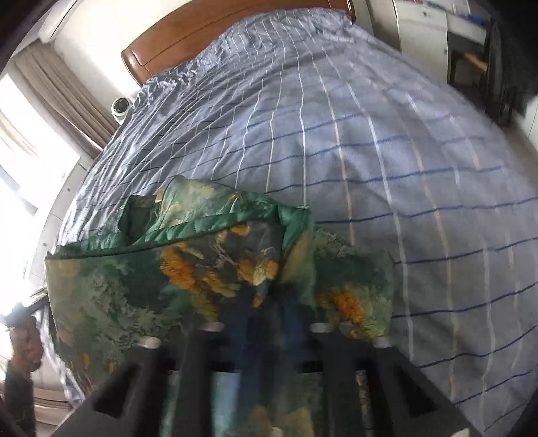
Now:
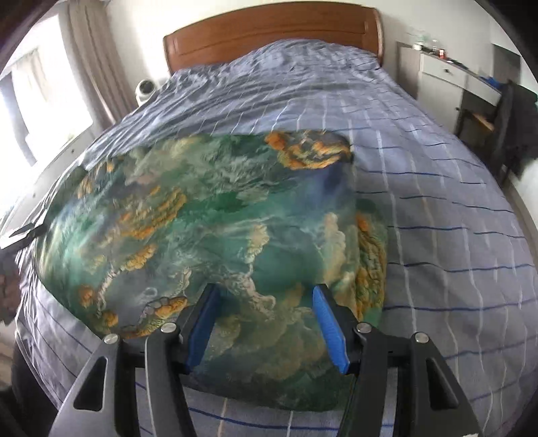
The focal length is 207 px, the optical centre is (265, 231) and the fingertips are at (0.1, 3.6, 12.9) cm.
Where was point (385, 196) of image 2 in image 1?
[388, 221]
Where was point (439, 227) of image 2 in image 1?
[456, 255]
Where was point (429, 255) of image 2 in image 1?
[442, 297]
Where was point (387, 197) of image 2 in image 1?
[389, 221]
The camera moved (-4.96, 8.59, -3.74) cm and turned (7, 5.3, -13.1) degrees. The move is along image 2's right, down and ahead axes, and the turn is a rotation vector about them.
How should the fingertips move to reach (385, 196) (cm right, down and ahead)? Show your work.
Match in image 1: (388, 221)
Lens distortion: too large to triangulate
Depth ≈ 23.2 cm
Right of the camera ≈ 15.4 cm
Down from the camera ≈ -4.6 cm
Offset = (right, down, depth) - fingertips = (15.4, -4.6, 23.2) - (0.1, 3.6, 12.9) = (15.3, -8.2, 10.3) cm
Would closing now pinch that exact spot? no
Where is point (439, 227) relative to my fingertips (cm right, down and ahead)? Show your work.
Match in image 1: (456, 255)
Lens distortion: too large to triangulate
Depth ≈ 18.8 cm
Right of the camera ≈ 21.5 cm
Down from the camera ≈ -0.5 cm
Offset = (right, down, depth) - fingertips = (21.5, -0.5, 18.8) - (0.1, 3.6, 12.9) = (21.4, -4.1, 5.9) cm
Would closing now pinch that exact spot? no
